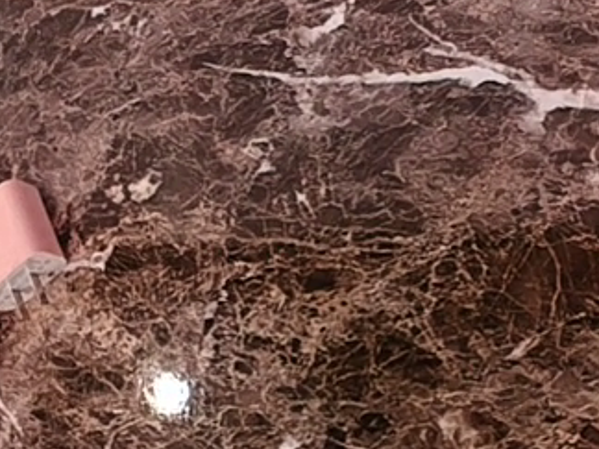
Input: Estimate how far from the lens point x=232, y=104 is.
Output: 0.272 m
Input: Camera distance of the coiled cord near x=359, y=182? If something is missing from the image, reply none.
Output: none
